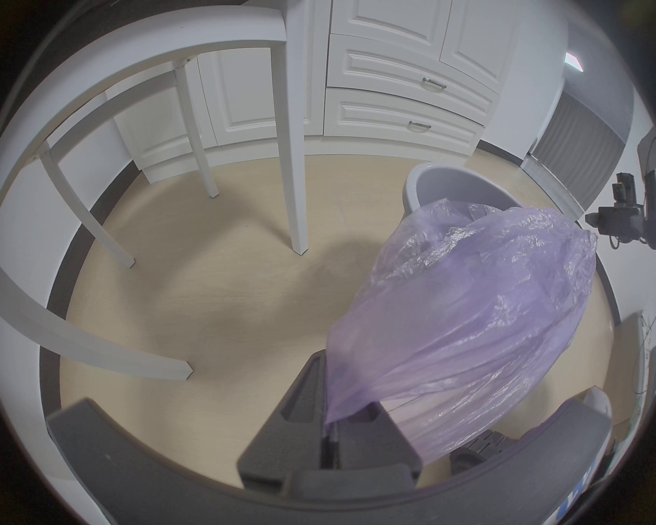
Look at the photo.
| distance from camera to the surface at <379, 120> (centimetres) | 55.1 |
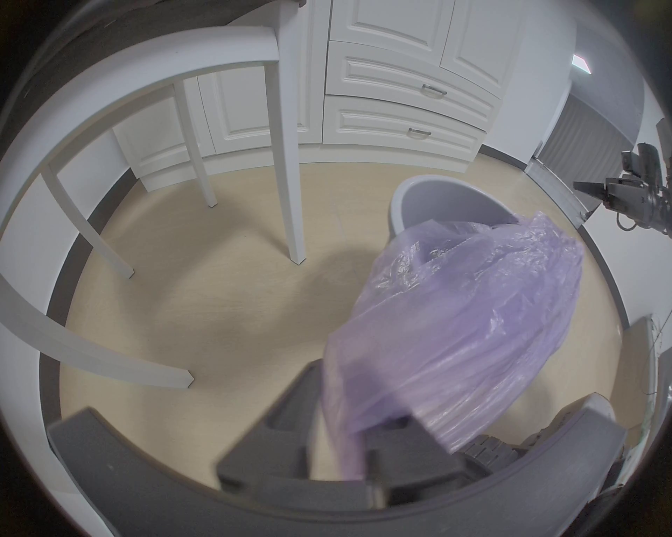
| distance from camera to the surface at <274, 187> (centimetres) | 55.9 |
